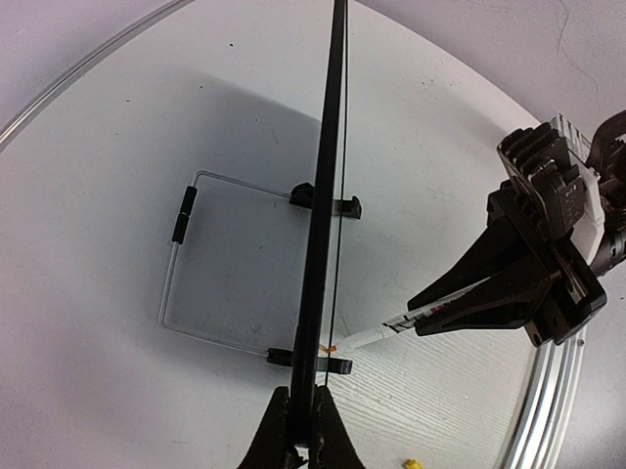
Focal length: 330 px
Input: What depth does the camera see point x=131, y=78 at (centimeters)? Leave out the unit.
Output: 36.8
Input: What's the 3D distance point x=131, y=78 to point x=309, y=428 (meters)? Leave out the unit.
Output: 0.448
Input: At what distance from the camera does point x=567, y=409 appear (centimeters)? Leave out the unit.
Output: 29.8
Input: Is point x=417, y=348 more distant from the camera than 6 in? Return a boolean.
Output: True
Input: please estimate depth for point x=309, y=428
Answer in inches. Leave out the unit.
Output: 2.9
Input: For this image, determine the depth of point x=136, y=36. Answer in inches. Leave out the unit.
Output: 16.0
